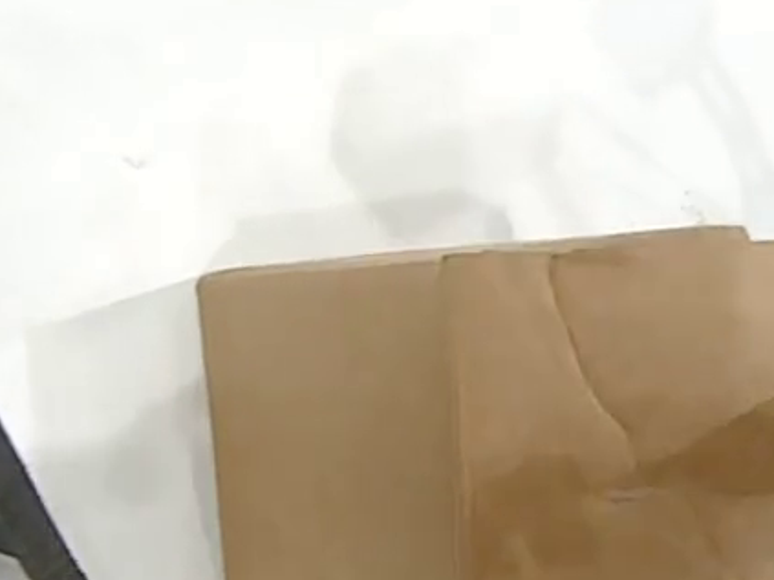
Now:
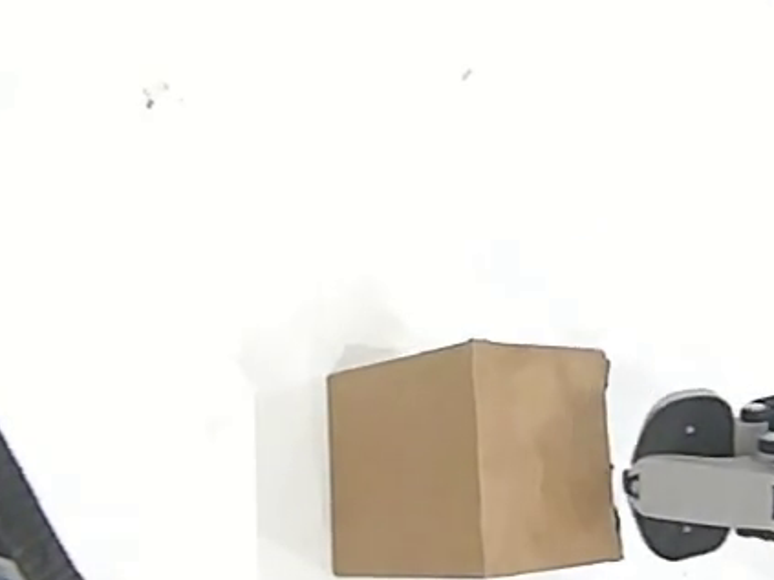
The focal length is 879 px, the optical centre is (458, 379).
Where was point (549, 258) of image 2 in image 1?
[627, 52]
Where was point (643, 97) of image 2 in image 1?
out of view
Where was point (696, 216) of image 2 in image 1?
out of view
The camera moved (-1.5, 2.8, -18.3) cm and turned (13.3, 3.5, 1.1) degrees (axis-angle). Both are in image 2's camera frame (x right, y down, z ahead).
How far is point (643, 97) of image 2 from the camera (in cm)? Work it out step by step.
Same point in image 1: out of view, so can't triangulate
Depth ≈ 55.4 cm
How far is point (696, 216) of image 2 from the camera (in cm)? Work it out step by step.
Same point in image 1: out of view, so can't triangulate
Depth ≈ 58.1 cm
